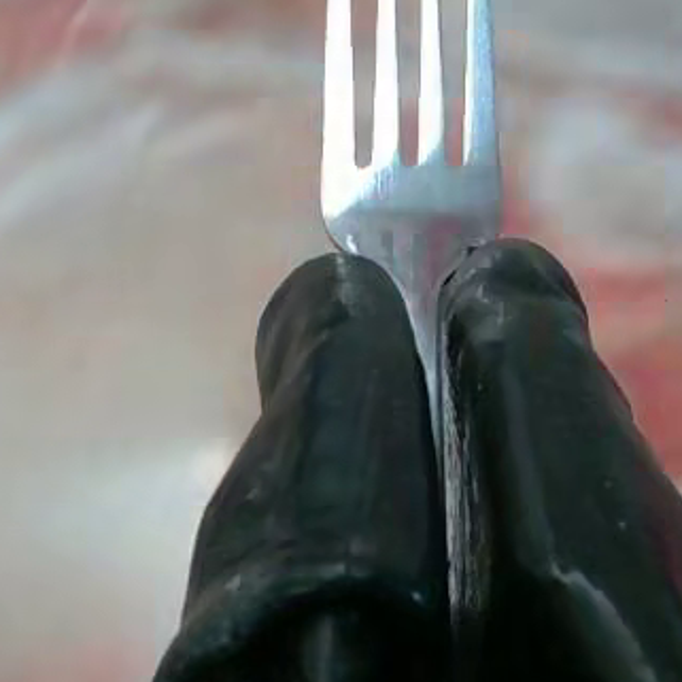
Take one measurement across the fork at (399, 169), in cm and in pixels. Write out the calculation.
True span ≈ 2.3 cm
Edges: (321, 169), (498, 169)
Span in the image = 498 − 321 = 177 px
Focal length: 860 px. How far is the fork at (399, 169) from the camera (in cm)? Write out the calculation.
Depth = focal length × true span ÷ span in the image = 860 × 2.3 ÷ 177 = 11.2 cm
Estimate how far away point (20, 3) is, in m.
0.332
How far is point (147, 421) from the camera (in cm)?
19.4
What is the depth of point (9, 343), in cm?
20.8
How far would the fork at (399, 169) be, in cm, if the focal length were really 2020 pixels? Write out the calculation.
Depth = focal length × true span ÷ span in the image = 2020 × 2.3 ÷ 177 = 26.2 cm
